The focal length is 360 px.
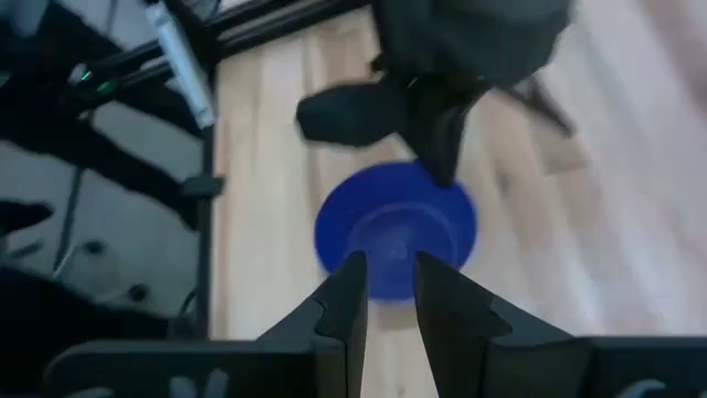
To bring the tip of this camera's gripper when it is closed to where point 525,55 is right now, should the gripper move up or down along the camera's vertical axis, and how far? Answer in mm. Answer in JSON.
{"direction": "up", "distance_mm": 92}

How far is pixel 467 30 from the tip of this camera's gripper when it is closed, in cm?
14.2

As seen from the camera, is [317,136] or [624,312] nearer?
[317,136]

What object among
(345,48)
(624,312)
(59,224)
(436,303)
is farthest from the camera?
(59,224)

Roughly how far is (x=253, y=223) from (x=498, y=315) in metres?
0.370

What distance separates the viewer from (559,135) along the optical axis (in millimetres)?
338

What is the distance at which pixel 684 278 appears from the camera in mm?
272

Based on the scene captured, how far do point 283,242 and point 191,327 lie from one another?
13.2cm

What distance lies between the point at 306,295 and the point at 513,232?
0.206m

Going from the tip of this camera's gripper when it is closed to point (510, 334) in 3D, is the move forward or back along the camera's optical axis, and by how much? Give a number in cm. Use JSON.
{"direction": "back", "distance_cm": 5.0}

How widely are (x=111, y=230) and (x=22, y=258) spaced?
534 millimetres

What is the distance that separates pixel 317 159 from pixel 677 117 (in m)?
0.342

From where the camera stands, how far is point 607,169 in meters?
0.315

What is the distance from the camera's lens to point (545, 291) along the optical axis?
29.8 centimetres

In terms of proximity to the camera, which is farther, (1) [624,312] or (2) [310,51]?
(2) [310,51]

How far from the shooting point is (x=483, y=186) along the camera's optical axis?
343 mm

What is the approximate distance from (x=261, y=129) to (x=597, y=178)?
0.366 meters

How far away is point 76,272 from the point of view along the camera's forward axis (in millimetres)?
1601

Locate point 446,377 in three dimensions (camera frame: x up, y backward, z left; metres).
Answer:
(-0.039, -0.078, -0.020)

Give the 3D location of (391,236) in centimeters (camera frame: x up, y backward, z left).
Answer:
(-2.9, -29.5, -3.0)

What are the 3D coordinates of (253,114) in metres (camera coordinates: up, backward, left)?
(0.112, -0.464, 0.132)

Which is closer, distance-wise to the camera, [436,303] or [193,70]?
[436,303]

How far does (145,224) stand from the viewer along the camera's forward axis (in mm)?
1572

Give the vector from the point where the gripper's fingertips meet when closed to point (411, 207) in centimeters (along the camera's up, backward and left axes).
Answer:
(1.3, -19.1, -3.6)

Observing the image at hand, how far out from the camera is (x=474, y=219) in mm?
261

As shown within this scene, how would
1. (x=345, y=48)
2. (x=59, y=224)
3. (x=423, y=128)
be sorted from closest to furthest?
(x=423, y=128) < (x=345, y=48) < (x=59, y=224)

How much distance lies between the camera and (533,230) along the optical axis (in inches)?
12.46
